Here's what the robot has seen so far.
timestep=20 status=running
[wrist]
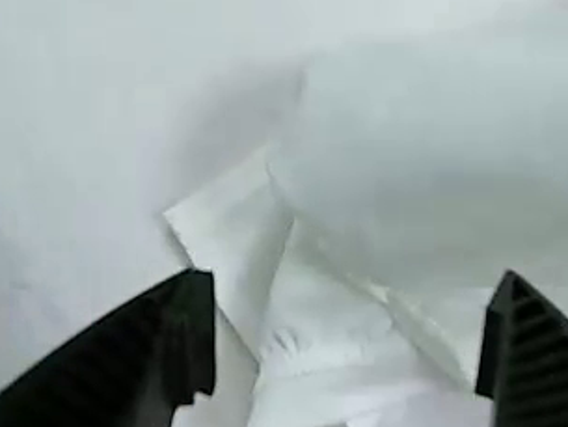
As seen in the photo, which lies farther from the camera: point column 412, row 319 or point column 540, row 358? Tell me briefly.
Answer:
That would be point column 412, row 319.
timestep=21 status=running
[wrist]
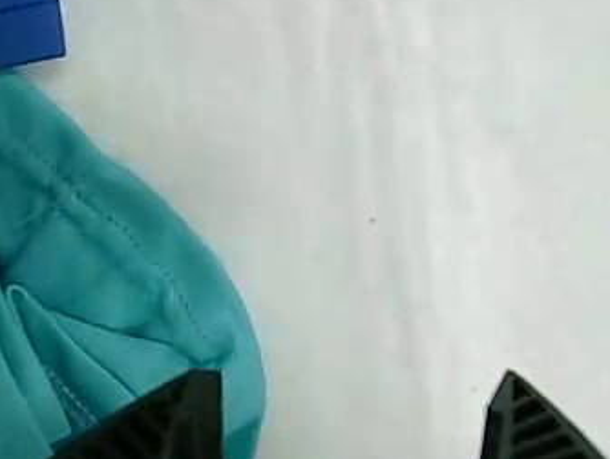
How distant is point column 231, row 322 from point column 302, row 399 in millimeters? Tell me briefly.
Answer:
The distance is about 26 mm.
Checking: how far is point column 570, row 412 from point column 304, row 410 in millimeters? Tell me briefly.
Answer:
Just about 61 mm.
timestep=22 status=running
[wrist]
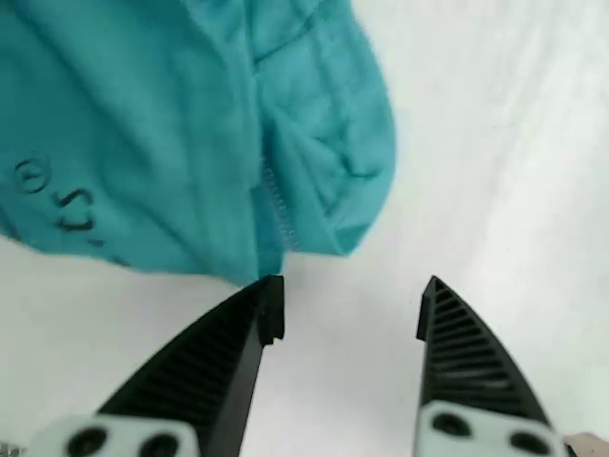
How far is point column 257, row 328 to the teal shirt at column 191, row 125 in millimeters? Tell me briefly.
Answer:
Straight line: 63 mm.
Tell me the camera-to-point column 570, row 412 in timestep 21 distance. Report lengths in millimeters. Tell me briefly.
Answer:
191 mm from the camera.
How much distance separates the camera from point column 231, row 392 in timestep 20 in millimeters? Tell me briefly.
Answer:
Roughly 320 mm.
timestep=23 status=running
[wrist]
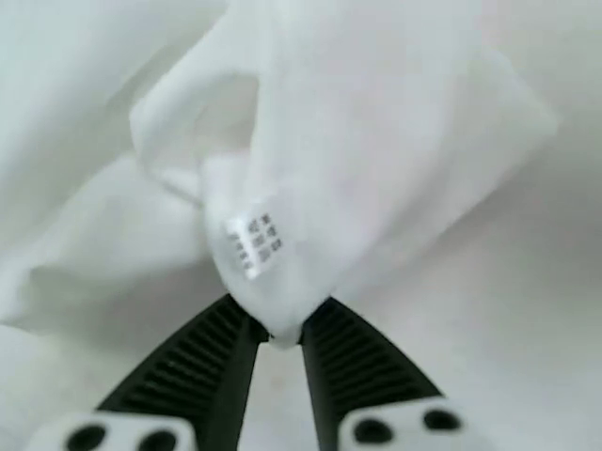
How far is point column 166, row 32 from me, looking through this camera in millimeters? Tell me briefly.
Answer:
Estimated at 145 mm.
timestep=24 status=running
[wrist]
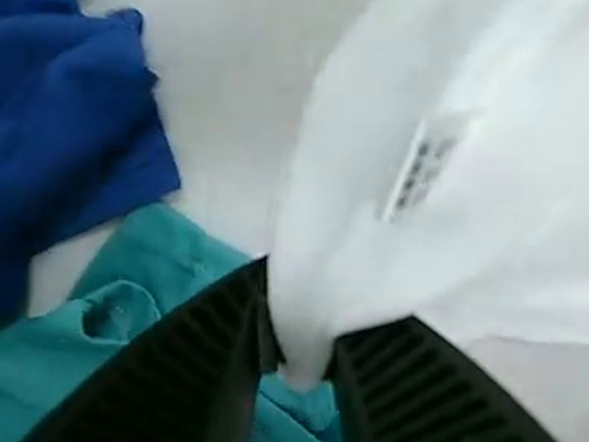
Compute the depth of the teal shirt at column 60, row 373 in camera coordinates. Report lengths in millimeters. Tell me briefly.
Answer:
Approximately 271 mm.
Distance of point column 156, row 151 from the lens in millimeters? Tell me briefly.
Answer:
Maybe 259 mm.
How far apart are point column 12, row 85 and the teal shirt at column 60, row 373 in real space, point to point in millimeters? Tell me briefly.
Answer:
Roughly 101 mm.
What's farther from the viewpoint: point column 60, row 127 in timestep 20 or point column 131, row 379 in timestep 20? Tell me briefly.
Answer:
point column 60, row 127 in timestep 20
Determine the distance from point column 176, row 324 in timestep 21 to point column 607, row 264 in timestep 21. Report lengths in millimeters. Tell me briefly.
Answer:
Best guess: 97 mm.
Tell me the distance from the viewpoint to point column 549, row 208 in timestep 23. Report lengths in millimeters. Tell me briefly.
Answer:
Roughly 137 mm.
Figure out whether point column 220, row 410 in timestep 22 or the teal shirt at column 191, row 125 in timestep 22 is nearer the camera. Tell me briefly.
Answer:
Going with point column 220, row 410 in timestep 22.
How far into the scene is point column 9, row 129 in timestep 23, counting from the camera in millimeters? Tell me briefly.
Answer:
Somewhere near 164 mm.
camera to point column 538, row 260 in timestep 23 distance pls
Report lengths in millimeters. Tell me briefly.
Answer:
141 mm, roughly.
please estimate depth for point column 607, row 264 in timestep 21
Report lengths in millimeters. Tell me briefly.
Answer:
Roughly 183 mm.
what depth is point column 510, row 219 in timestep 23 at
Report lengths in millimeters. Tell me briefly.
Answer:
Roughly 139 mm.
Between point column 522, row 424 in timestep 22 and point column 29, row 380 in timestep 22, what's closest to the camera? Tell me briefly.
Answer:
Point column 522, row 424 in timestep 22 is nearer.
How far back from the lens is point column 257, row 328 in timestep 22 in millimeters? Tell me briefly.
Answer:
Roughly 114 mm from the viewpoint.
